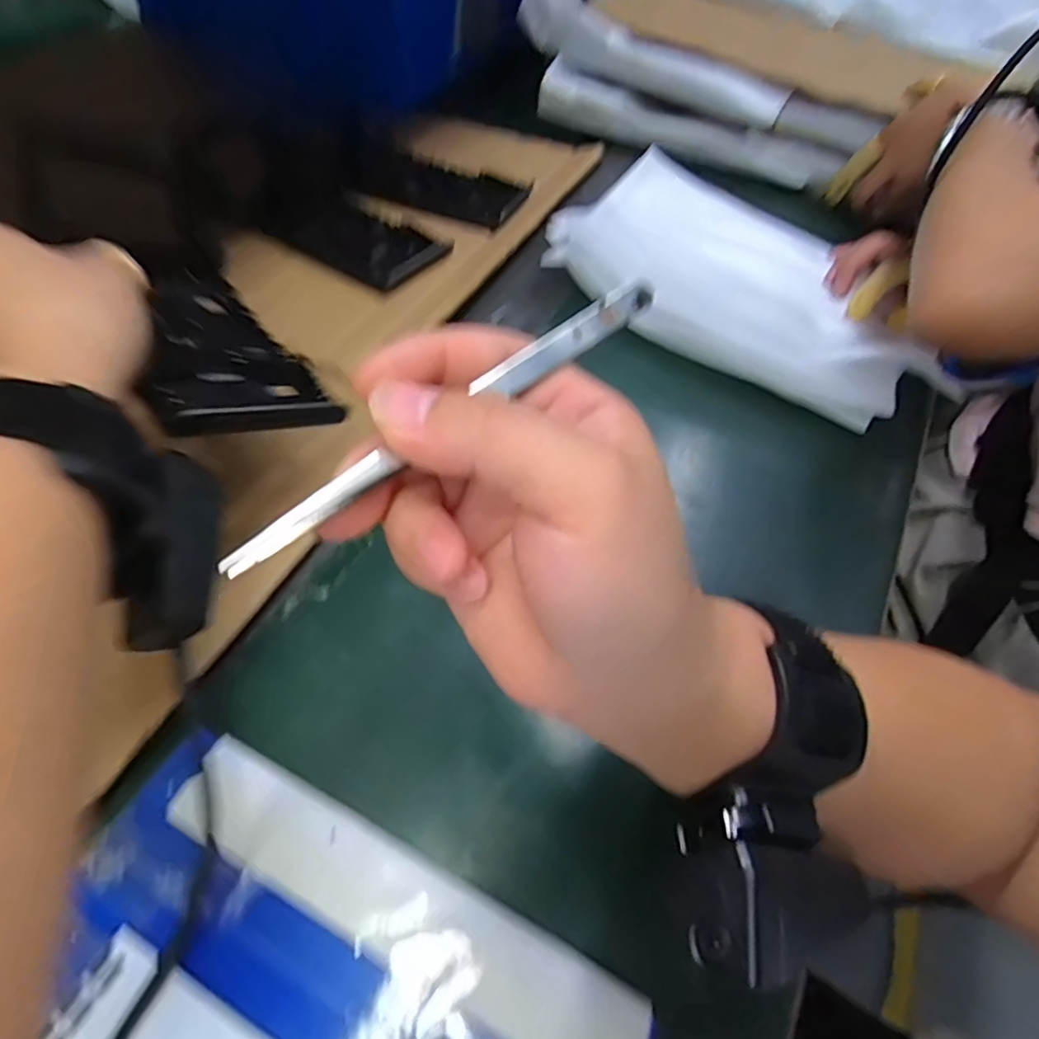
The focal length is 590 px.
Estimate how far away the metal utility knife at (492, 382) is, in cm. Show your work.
Edge pixels: (218, 569), (651, 286)
Real size across the view ≈ 13.1 cm
Apparent size = √((651 − 218)² + (569 − 286)²) = 517 px
Distance from the camera = focal length × real size / apparent size = 590 × 13.1 / 517 = 14.9 cm
